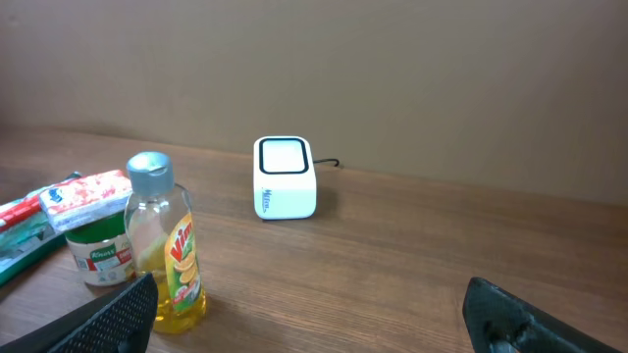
The jar is out of line with the gripper, and to fix that it must be moved in the image to the right.
In image terms, to be aligned with the gripper, the bottle must travel to the right.
